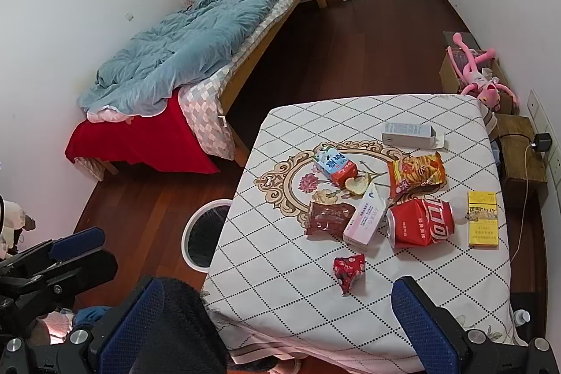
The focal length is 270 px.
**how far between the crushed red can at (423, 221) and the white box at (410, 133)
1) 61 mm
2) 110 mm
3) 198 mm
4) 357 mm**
3) 198 mm

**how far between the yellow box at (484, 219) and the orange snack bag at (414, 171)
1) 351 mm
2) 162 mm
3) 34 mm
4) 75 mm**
2) 162 mm

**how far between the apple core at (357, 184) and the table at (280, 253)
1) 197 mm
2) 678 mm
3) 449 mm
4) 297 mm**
1) 197 mm

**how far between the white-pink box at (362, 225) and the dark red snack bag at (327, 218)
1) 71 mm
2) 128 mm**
1) 71 mm

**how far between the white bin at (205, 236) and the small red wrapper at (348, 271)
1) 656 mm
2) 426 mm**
1) 656 mm

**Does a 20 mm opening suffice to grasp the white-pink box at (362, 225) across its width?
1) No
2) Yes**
1) No

